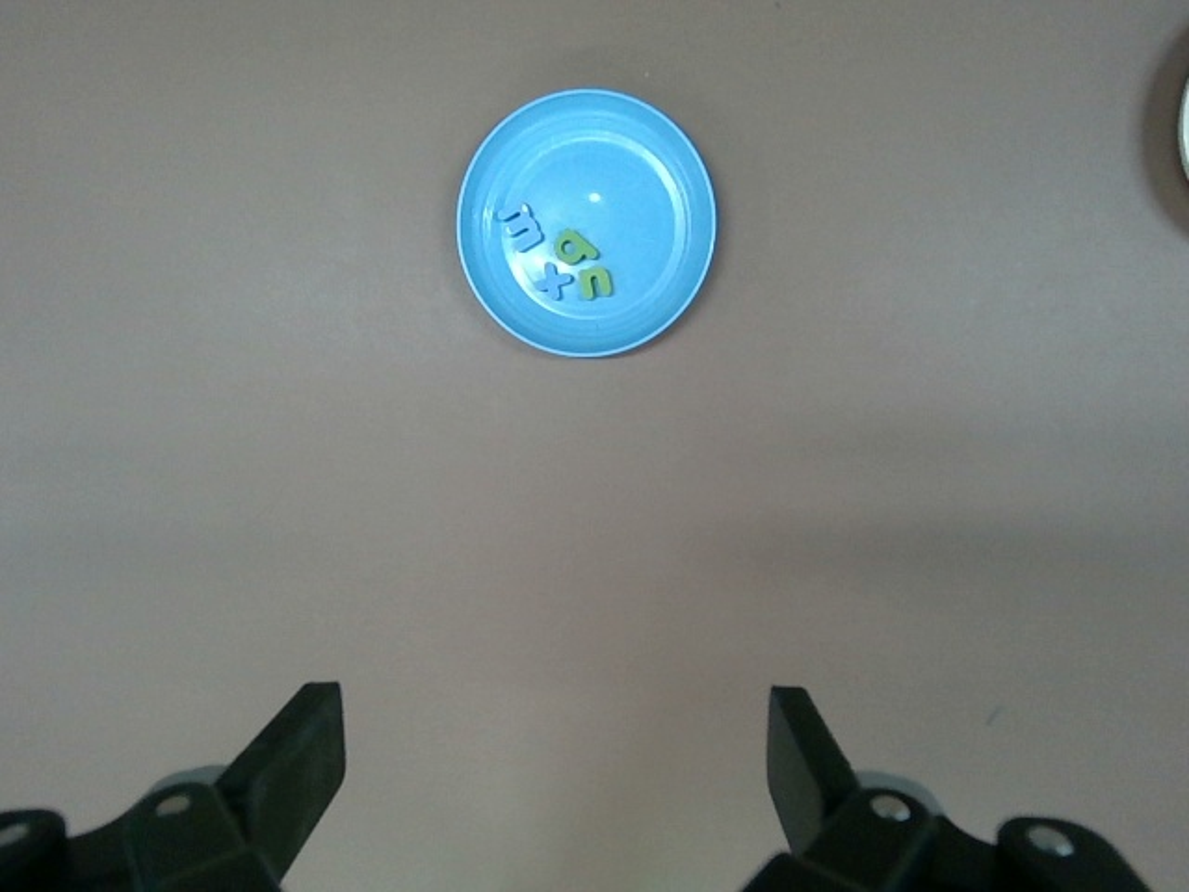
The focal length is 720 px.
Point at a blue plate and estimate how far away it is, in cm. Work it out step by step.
Location: (587, 196)
Edges: (587, 90), (587, 355)
Apparent size = 355 - 90 = 265 px
Actual size ≈ 19.9 cm
Depth = focal length × actual size / apparent size = 720 × 19.9 / 265 = 54.1 cm
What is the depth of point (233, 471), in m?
0.619
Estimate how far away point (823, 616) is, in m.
0.605
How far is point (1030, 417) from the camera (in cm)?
57.3
